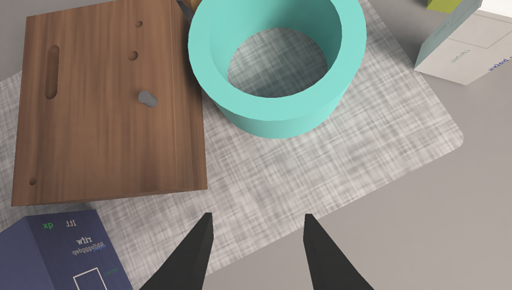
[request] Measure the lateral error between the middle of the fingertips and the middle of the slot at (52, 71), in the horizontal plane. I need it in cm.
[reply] around 15.4 centimetres
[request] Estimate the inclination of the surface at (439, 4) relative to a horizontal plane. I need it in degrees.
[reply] around 90 deg
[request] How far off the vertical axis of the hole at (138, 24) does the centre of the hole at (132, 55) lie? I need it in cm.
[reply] around 2.1 centimetres
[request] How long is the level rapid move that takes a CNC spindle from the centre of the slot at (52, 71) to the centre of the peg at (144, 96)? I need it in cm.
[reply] around 6.9 centimetres
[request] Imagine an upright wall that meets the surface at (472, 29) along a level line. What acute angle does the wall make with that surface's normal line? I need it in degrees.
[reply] around 90 deg
